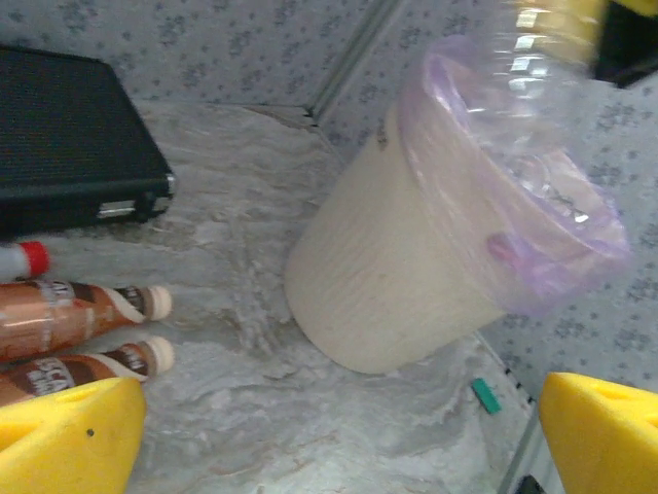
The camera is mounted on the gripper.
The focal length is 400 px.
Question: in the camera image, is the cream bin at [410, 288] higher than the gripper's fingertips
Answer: Yes.

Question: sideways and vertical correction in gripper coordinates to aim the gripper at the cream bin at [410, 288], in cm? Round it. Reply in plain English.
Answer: The alignment correction needed for the cream bin at [410, 288] in the tool frame is 7 cm to the right and 12 cm down.

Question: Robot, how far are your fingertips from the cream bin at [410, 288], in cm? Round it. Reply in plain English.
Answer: The straight-line distance between the gripper tips and the cream bin is 29 cm.

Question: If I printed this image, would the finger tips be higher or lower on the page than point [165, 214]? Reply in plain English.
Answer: In the image, the finger tips appear lower than point [165, 214].

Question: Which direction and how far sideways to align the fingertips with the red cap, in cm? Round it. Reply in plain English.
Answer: Taken left-right from the claw, the red cap is located 26 cm to the left.

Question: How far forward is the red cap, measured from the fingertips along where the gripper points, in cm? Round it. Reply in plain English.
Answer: The along-axis distance from the fingertips to the red cap works out to 23 cm.

